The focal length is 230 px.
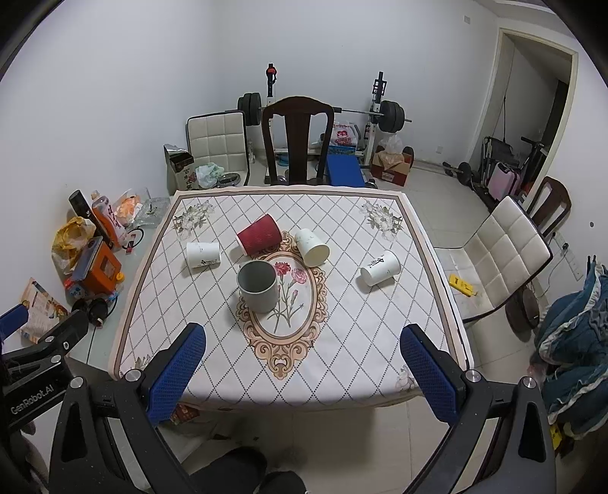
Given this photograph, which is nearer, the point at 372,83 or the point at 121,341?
the point at 121,341

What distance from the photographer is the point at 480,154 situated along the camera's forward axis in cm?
224.7

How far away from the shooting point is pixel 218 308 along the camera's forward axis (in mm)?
532

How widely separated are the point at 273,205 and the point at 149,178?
29.16 inches

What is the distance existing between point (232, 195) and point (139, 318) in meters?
0.528

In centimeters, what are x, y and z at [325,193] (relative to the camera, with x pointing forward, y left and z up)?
(82.5, -8.3, 23.5)

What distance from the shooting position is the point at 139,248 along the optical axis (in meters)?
0.649

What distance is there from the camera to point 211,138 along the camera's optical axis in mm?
1324

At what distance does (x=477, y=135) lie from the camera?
207.4 cm

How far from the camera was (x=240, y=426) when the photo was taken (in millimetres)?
860

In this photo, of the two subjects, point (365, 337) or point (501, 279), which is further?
point (501, 279)

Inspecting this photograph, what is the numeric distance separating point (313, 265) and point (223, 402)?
0.402 m

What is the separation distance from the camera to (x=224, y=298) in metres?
0.550

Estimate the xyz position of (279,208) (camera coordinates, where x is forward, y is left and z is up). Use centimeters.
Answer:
(76.4, 7.5, 16.3)

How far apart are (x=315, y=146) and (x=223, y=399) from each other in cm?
234.0

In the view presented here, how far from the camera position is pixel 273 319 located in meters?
0.520

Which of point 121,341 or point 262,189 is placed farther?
point 262,189
